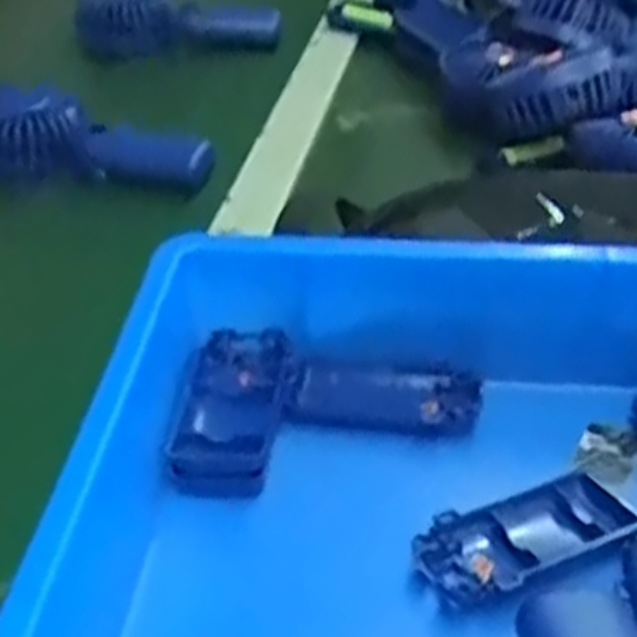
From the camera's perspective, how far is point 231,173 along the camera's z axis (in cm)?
73.9

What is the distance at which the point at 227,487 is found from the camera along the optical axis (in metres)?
0.472

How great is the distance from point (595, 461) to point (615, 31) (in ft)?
1.401

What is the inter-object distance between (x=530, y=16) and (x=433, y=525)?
0.495 meters

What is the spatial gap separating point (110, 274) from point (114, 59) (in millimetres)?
345

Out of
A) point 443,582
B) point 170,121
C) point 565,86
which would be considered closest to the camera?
point 443,582

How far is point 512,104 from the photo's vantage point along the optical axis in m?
0.746

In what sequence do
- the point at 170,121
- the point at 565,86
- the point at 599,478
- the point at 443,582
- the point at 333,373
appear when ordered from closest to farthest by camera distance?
1. the point at 443,582
2. the point at 599,478
3. the point at 333,373
4. the point at 565,86
5. the point at 170,121

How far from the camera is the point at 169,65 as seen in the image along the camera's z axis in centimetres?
97.7

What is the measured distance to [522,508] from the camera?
1.563ft

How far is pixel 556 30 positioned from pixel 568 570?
48.9 cm

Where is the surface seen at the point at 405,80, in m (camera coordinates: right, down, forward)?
(0.074, -0.201, 0.914)

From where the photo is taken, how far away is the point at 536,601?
432mm

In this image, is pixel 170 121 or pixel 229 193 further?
pixel 170 121

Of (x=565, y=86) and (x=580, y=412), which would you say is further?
(x=565, y=86)

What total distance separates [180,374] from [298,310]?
0.066 m

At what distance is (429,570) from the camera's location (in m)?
0.442

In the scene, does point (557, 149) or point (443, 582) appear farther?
point (557, 149)

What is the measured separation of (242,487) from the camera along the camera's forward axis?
472 mm

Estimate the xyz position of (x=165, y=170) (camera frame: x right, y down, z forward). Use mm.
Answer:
(-107, -103, 753)

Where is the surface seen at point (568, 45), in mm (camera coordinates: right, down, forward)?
(186, -203, 800)

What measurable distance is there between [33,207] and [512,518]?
43.6 centimetres

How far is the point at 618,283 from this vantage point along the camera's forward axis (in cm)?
51.1
